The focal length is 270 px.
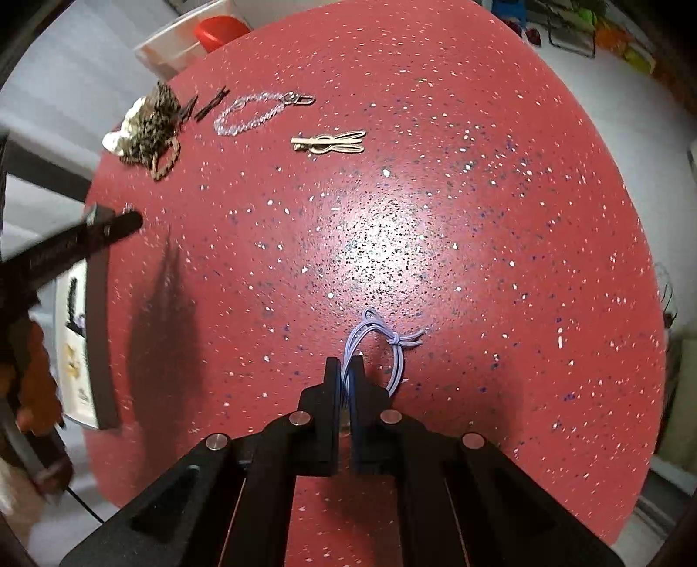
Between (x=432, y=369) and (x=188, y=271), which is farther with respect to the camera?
(x=188, y=271)

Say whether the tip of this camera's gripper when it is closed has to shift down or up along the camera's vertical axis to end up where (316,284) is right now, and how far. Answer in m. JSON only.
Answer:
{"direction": "up", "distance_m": 0.045}

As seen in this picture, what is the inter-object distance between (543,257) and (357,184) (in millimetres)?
134

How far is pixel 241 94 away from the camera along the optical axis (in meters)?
0.222

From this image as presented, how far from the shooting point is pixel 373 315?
0.159 meters

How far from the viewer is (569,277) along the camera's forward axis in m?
0.127

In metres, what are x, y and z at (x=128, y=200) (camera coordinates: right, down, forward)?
(-0.284, -0.130, 0.258)

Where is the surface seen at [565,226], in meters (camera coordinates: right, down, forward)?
(0.153, -0.049, 0.130)

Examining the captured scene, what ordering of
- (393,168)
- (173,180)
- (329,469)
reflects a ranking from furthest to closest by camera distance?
(173,180) > (393,168) > (329,469)

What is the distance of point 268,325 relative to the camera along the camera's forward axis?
0.579ft

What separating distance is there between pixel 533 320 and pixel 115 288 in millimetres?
406

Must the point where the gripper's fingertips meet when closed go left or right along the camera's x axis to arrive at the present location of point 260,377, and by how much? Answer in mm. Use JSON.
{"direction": "left", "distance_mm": 56}

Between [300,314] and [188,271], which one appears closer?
[300,314]

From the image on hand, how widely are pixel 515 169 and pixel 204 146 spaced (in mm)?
286

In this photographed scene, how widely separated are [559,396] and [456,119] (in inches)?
8.21

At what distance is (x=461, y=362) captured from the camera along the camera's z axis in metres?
0.142

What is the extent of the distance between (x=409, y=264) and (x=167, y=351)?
0.696 feet

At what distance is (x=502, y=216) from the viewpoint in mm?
144

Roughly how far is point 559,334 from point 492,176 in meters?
0.113

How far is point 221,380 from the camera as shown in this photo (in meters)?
0.183

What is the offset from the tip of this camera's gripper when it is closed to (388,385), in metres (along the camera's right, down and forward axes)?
(0.027, 0.015, 0.020)

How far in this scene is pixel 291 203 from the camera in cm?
18.3

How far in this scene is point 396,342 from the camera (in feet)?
0.499

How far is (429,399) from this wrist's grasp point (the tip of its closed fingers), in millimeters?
58

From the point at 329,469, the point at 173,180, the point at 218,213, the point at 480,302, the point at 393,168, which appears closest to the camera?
the point at 329,469

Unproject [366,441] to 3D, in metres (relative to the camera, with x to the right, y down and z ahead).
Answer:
(0.007, 0.042, 0.070)

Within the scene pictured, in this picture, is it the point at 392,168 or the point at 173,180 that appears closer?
the point at 392,168
